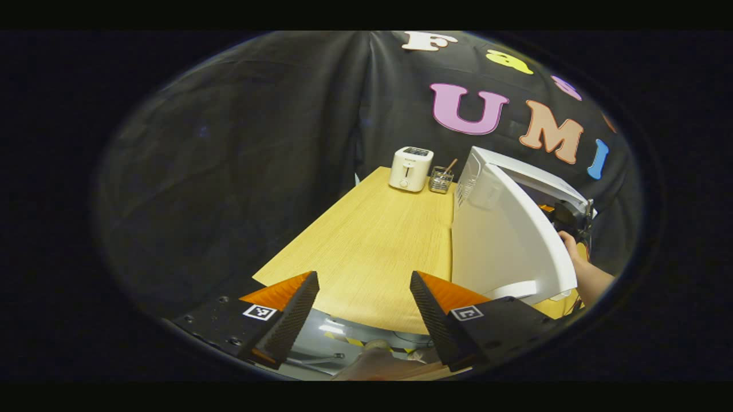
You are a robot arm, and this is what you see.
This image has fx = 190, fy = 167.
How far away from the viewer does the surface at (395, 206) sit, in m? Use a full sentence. From the viewpoint of this photo, the surface at (395, 206) is 0.548 m away.
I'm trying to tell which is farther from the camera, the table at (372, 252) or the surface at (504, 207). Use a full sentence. When the table at (372, 252) and the surface at (504, 207) are compared by camera distance, the farther is the table at (372, 252).
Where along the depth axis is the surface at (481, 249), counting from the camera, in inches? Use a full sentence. Along the camera's viewing axis, the surface at (481, 249) is 9.7 in out.
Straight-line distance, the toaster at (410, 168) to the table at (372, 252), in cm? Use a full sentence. The distance of the toaster at (410, 168) from the table at (372, 252) is about 33.5 cm.
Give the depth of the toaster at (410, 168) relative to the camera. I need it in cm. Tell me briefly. The toaster at (410, 168) is at a depth of 56.2 cm.
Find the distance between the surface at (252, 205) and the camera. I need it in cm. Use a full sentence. In camera coordinates, the surface at (252, 205) has a depth of 43.1 cm.
